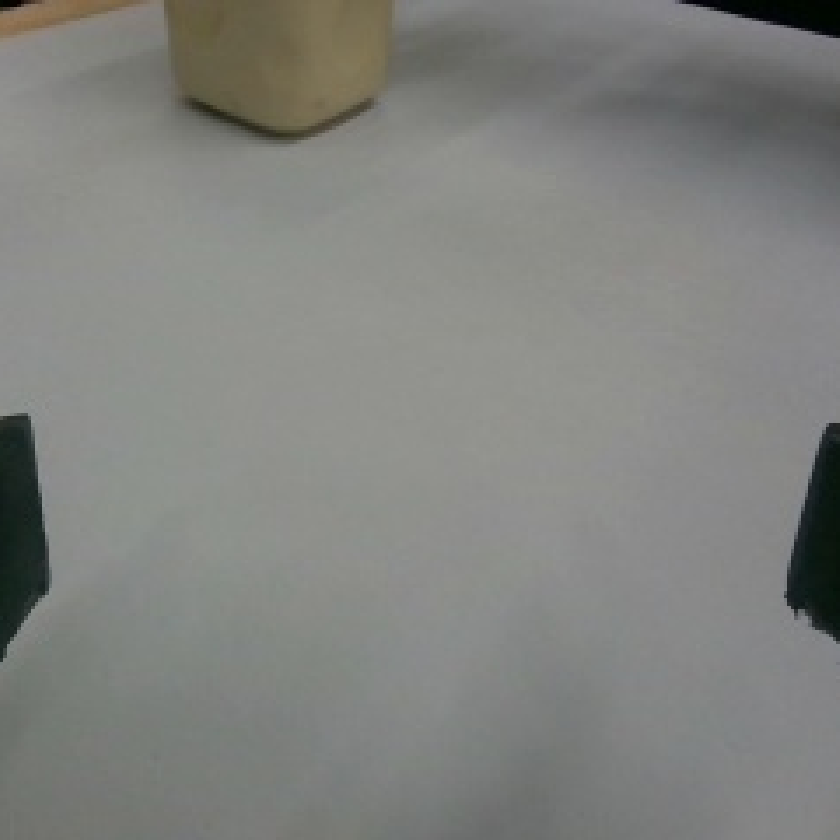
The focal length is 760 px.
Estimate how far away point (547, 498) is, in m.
0.199
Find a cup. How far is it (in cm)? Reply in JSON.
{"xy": [278, 61], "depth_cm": 31.3}
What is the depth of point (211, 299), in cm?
25.1
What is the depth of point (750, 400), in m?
0.233
